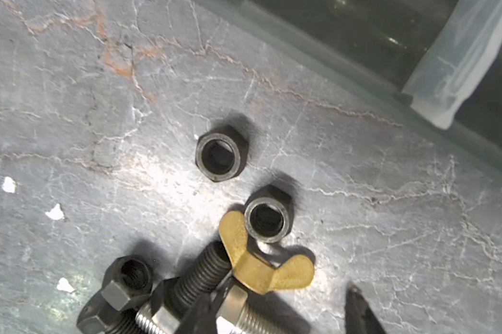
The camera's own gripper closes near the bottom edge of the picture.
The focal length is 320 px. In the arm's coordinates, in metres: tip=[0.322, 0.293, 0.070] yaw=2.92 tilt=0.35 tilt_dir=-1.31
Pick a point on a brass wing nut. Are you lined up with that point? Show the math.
Brass wing nut: at (253, 271)
Where the gripper would land: (303, 229)
Gap right in the image ~ -0.020 m
Gap up in the image ~ -0.015 m
Image right, in the arm's axes = (cos(yaw), sin(yaw)) = (cos(2.92), sin(2.92)) = (-0.976, 0.220)
Image up, in the arm's axes = (-sin(yaw), cos(yaw)) = (-0.220, -0.976)
Move = gap right * image right + gap up * image up = -0.020 * (-0.976, 0.220) + (-0.015) * (-0.220, -0.976) = (0.023, 0.010) m
Target = tip + move = (0.322, 0.293) + (0.023, 0.010) = (0.345, 0.303) m
Length of the move = sqrt(0.023**2 + 0.010**2) = 0.025 m
Lined up (within 0.02 m)? 0.025 >= 0.02, so no
